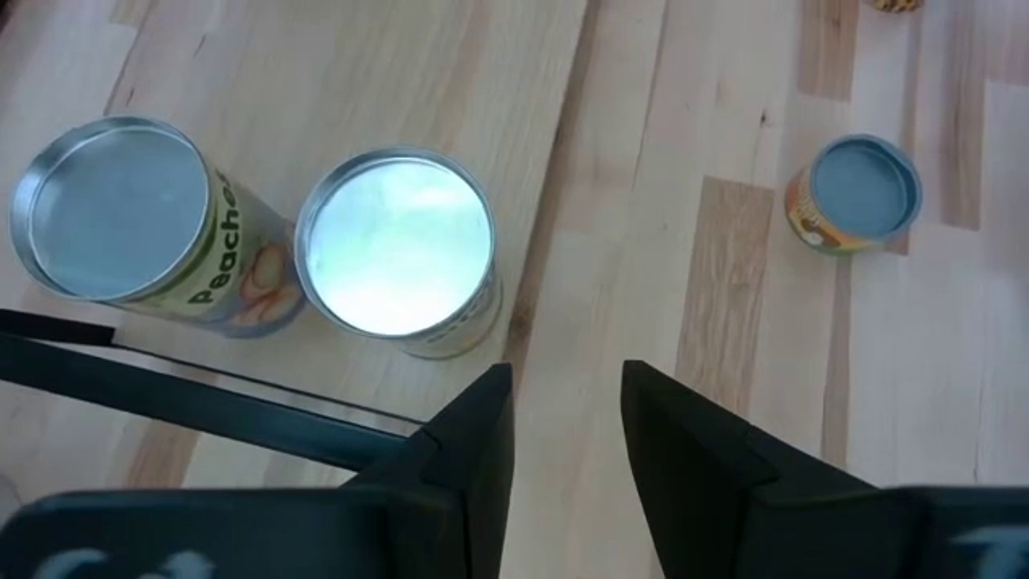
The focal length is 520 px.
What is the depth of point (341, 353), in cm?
26.5
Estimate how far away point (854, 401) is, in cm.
30.5
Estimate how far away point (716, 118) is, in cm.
34.4
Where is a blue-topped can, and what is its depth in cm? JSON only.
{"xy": [856, 192], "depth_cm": 30.5}
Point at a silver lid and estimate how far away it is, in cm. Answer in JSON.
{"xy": [394, 227], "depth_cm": 18.0}
